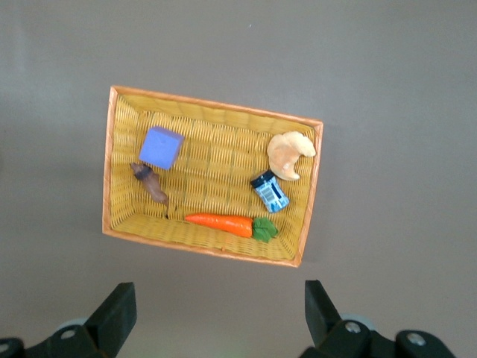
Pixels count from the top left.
<question>Viewing this image upside down (turned, not mirrored), which side of the purple cube @ x=161, y=145 is the carrot on, right or left?</question>
<answer>Left</answer>
<question>In a mirror-image copy of this photo, is the carrot to the left or right of the purple cube @ x=161, y=145?</question>
<answer>Left</answer>
<question>In a coordinate system for this image where y increases upward, would the carrot get a lower y value than the purple cube @ x=161, y=145?</question>
<answer>Yes</answer>
